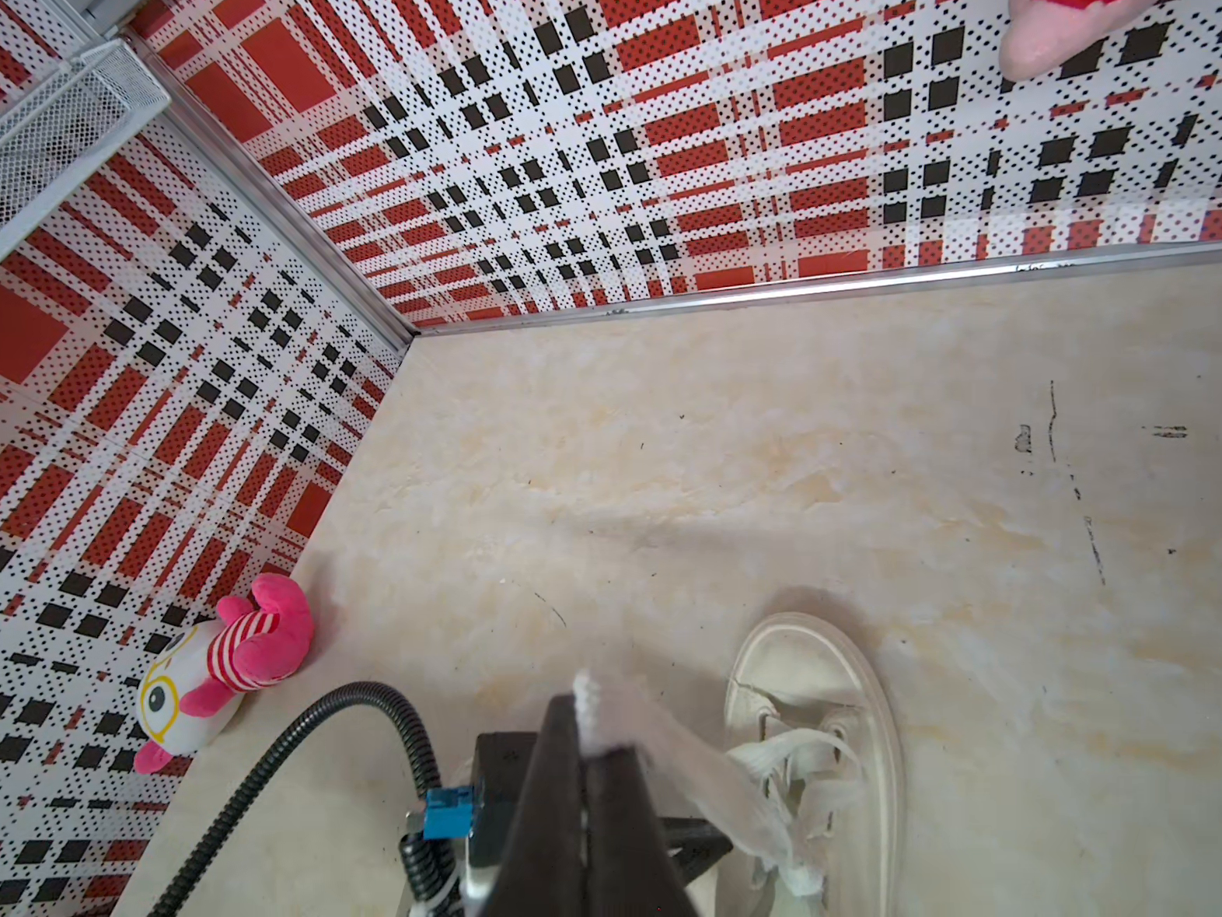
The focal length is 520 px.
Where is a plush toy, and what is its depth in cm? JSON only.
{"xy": [239, 652], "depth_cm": 50.0}
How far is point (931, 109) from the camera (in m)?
0.41
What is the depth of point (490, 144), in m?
0.55
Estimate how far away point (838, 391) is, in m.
0.46
